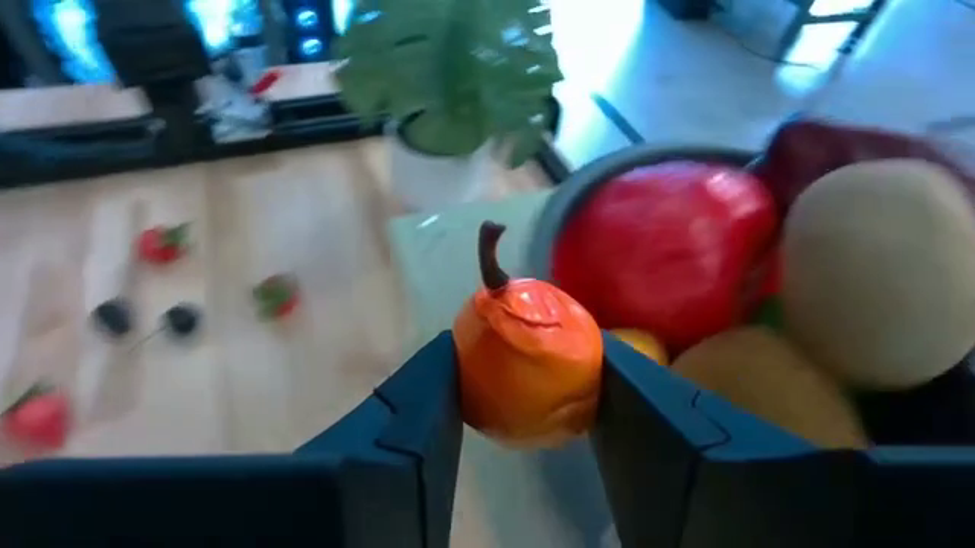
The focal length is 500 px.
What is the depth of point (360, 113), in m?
0.360
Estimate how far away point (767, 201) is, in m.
0.187
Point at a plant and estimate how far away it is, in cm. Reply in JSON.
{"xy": [448, 67], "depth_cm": 33.4}
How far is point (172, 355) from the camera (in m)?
0.378
